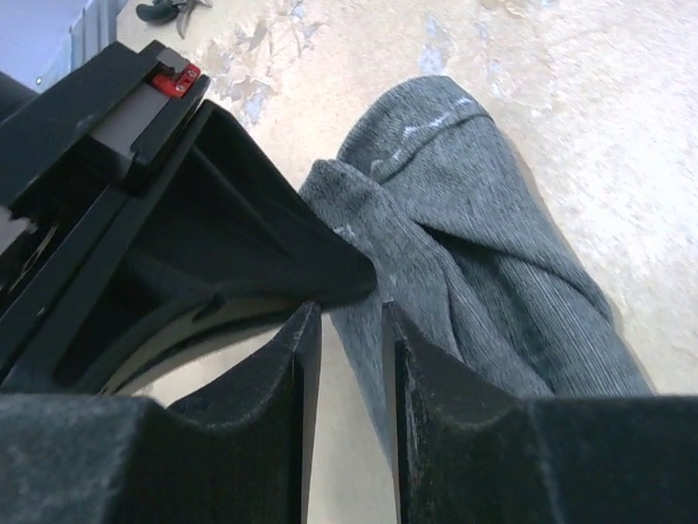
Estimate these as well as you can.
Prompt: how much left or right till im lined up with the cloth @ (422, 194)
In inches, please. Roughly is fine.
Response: 1 inch right

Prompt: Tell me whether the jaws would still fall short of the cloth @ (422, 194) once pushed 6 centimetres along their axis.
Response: no

